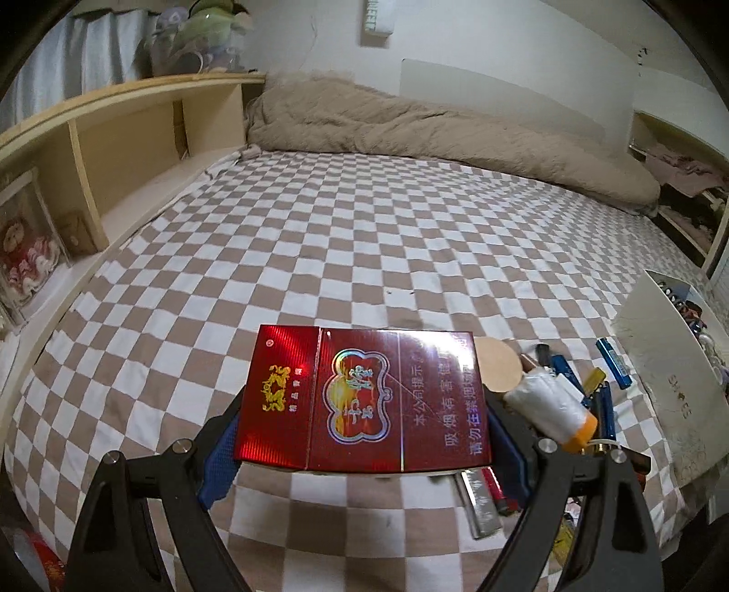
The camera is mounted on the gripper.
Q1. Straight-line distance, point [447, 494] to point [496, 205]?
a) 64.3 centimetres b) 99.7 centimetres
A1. a)

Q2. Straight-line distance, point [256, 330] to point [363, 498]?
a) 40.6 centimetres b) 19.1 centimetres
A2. b)

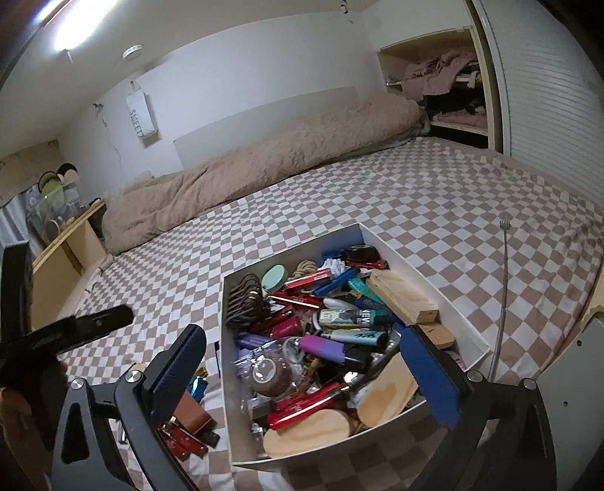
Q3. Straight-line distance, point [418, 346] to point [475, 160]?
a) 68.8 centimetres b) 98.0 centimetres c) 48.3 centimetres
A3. b)

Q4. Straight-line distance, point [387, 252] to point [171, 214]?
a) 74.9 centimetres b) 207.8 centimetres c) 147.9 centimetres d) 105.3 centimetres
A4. d)

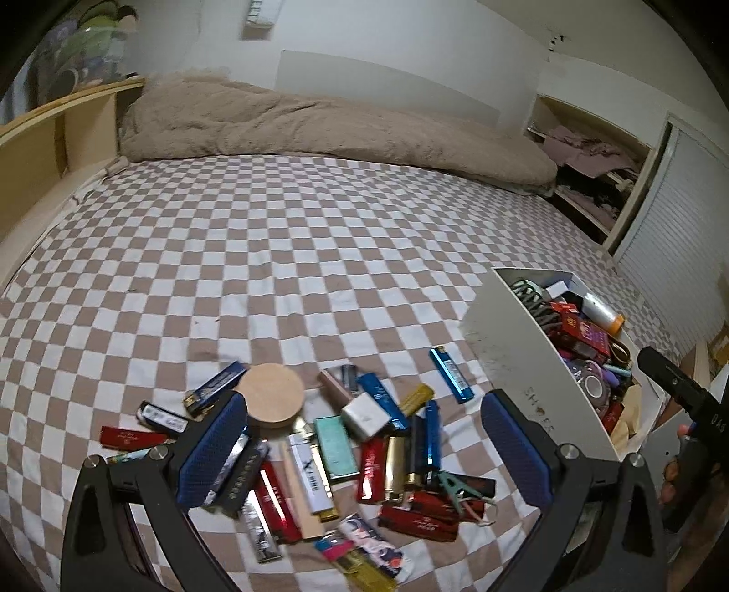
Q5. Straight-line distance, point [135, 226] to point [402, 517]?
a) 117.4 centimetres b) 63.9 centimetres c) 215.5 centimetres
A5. b)

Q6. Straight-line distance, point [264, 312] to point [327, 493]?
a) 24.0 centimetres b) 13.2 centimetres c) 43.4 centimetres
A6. a)

